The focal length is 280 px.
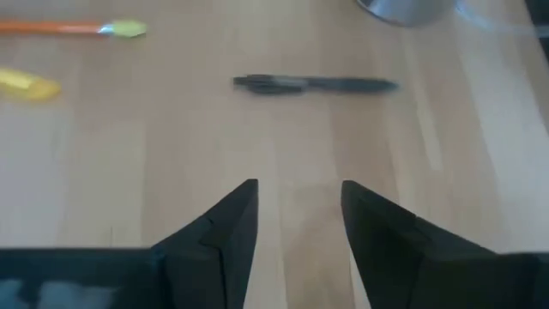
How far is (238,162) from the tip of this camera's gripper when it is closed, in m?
0.094

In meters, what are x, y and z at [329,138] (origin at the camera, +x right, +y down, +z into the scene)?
(0.043, -0.012, 0.211)

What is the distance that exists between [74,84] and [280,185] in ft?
0.526

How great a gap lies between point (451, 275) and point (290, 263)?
0.143 metres

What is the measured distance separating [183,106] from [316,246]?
0.445 ft

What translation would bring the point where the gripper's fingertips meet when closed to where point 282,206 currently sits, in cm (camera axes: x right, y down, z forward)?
(-0.4, 1.7, 8.3)

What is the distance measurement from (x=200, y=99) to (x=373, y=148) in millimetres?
136

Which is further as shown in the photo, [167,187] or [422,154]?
[422,154]

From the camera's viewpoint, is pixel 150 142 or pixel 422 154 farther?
pixel 422 154

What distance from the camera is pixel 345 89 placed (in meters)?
0.223

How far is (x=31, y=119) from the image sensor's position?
18.1 cm

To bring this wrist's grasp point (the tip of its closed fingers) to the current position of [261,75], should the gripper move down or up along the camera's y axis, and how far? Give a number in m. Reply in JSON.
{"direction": "up", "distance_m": 0.080}

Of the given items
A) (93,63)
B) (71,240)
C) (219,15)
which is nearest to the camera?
(71,240)

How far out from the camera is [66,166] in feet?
0.579

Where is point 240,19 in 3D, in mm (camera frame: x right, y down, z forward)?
(-27, -112, 229)

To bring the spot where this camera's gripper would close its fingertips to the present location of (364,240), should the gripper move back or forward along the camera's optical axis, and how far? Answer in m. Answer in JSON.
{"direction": "back", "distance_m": 0.023}

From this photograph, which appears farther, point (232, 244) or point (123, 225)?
point (123, 225)

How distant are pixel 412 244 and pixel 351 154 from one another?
152mm

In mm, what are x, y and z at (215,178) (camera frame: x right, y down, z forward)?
(-39, 16, 190)

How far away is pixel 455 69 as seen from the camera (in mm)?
250

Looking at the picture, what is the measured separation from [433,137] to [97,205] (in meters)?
0.252

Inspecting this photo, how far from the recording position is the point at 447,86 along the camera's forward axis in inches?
9.56

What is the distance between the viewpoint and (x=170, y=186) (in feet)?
0.602

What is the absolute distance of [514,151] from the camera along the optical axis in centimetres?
23.6

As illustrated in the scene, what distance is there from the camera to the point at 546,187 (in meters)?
0.231

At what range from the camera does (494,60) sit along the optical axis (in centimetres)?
26.0

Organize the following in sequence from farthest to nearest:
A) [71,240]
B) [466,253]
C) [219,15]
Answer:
[219,15], [71,240], [466,253]
